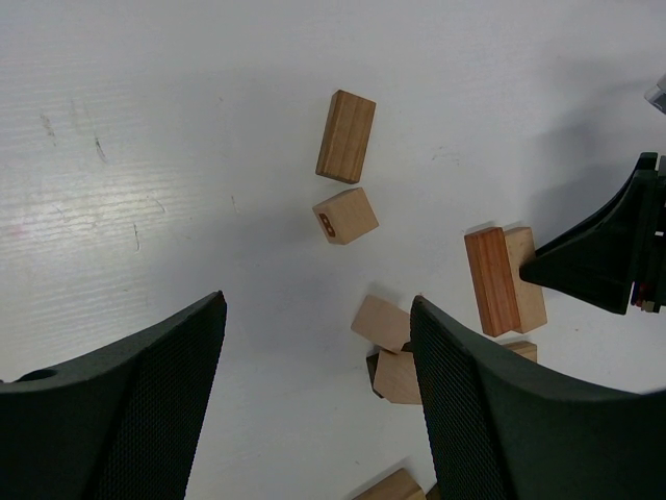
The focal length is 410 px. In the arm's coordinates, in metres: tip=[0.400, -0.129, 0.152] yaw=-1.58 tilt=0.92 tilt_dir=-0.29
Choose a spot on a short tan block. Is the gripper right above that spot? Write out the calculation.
Short tan block: pixel (346, 216)
Going straight down, the gripper lands at: (255, 274)
Error right in the image ≈ 0.055 m
Error up in the image ≈ 0.041 m
Image right, in the arm's axes = (cos(yaw), sin(yaw)) = (cos(-1.58), sin(-1.58)) = (-0.009, -1.000)
Image up, in the arm's axes = (-sin(yaw), cos(yaw)) = (1.000, -0.009)
Move = error right · image right + error up · image up = 0.055 · (-0.009, -1.000) + 0.041 · (1.000, -0.009) = (0.041, -0.055) m
Goal = tip + move = (0.400, -0.129) + (0.041, -0.055) = (0.441, -0.184) m
Length of the move = √(0.041² + (-0.055)²) = 0.069 m
Lined up (within 0.02 m)? 0.069 ≥ 0.02, so no
